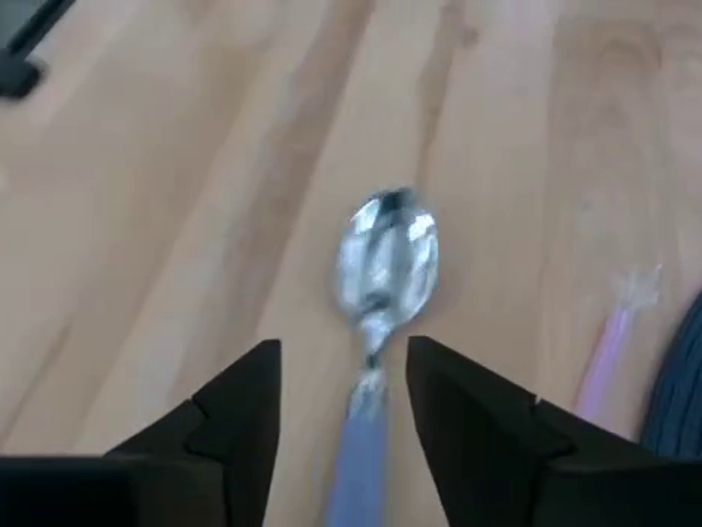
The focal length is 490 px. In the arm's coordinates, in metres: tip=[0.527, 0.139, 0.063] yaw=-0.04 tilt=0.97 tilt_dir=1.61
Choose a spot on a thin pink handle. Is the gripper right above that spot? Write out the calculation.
Thin pink handle: pixel (606, 361)
Where the gripper would land: (346, 424)
Error right in the picture ≈ 0.083 m
Error up in the picture ≈ 0.017 m
Picture right, in the arm's axes = (cos(yaw), sin(yaw)) = (cos(-0.04), sin(-0.04)) = (0.999, -0.040)
Picture up, in the arm's axes = (-sin(yaw), cos(yaw)) = (0.040, 0.999)
Move = error right * picture right + error up * picture up = 0.083 * (0.999, -0.040) + 0.017 * (0.040, 0.999) = (0.084, 0.014) m
New position = tip + move = (0.527, 0.139) + (0.084, 0.014) = (0.611, 0.153) m
Distance to move = sqrt(0.084^2 + 0.014^2) = 0.085 m
Lined up (within 0.02 m)? 0.085 >= 0.02, so no
